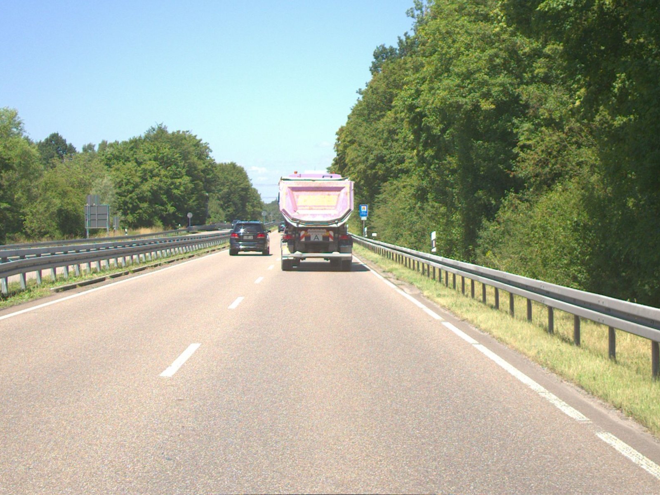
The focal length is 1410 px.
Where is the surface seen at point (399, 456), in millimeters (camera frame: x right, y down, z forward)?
(469, 1407, 9612)

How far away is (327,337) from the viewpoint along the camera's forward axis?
770 inches

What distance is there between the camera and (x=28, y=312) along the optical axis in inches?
980

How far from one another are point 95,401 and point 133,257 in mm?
37655

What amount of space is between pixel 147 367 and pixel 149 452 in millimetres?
5878

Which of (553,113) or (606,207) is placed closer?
(606,207)

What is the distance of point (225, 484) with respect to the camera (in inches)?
332

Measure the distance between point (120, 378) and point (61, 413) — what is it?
2.77 m

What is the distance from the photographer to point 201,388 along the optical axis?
1351 centimetres

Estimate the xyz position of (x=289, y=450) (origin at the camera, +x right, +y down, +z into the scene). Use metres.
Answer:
(-0.28, 1.40, 9.79)

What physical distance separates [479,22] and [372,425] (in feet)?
128

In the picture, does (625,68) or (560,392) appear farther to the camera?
(625,68)

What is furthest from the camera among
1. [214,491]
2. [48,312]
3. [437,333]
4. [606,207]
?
[606,207]

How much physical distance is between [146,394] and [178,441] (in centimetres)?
293

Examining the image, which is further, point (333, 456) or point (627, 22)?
point (627, 22)

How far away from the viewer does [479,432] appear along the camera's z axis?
10.8 metres

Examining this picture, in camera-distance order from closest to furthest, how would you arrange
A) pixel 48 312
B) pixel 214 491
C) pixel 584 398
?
pixel 214 491 → pixel 584 398 → pixel 48 312

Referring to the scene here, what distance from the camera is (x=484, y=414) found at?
11748 millimetres

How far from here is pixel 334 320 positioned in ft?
75.3

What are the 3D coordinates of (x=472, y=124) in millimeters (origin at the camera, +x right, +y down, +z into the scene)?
(4938, -4238, 48912)

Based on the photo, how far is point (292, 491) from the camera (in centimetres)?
826

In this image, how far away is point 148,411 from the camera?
38.5 ft

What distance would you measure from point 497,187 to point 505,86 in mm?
4553
